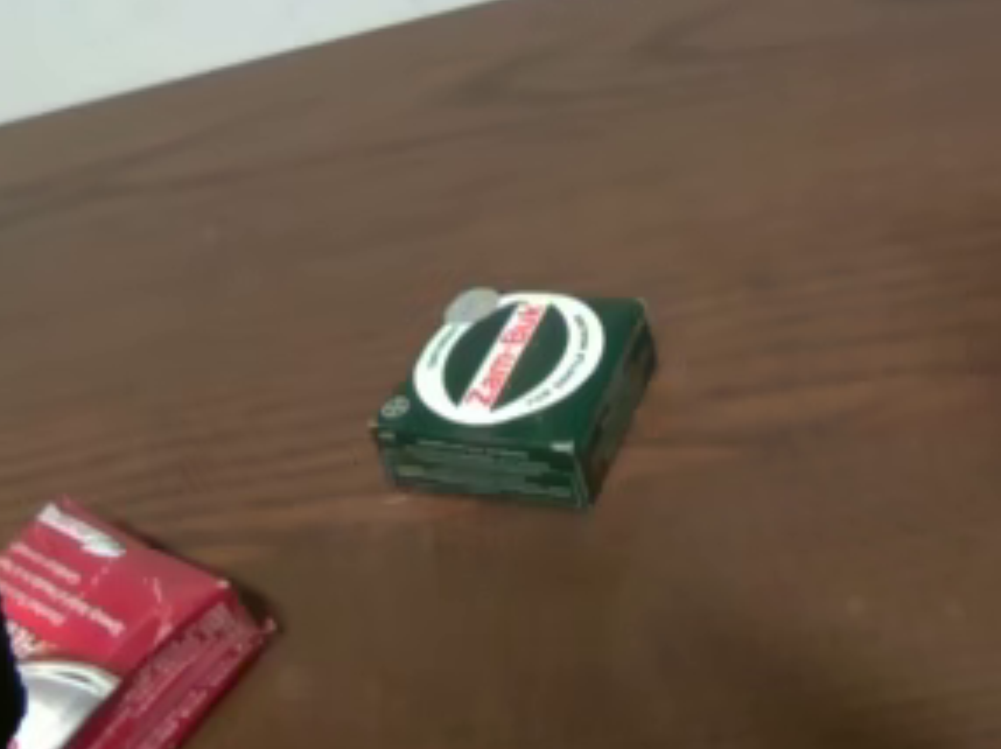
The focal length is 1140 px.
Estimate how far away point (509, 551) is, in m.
0.306
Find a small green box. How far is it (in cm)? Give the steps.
Pixel: (505, 418)
Edges: (405, 381), (634, 406)
Size in pixels = sqrt((634 - 405)**2 + (406 - 381)**2) = 230 px
Physical size ~ 6.6 cm
Depth = focal length * physical size / size in pixels = 1140 * 6.6 / 230 = 32.7 cm
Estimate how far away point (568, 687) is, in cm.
26.8
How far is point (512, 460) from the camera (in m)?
0.308
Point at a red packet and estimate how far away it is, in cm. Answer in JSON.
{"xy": [134, 628], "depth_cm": 27.0}
